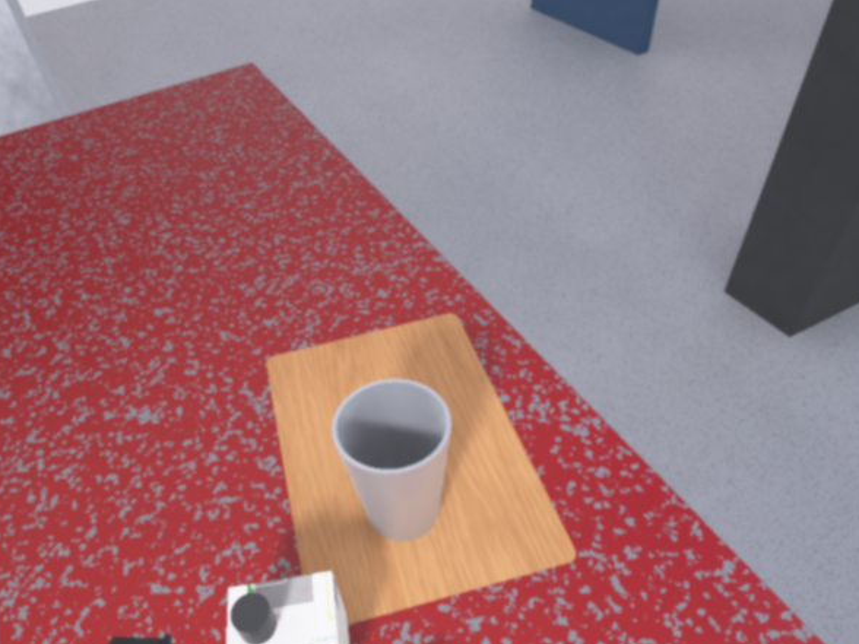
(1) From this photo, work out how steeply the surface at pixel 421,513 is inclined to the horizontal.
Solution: 84°.
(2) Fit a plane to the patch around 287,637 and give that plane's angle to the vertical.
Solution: 90°.
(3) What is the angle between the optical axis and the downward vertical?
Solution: 47°.
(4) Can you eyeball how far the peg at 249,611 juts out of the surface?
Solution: 21 mm.
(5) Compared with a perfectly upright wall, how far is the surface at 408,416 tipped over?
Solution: 6°.
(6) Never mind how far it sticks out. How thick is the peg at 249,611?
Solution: 24 mm.
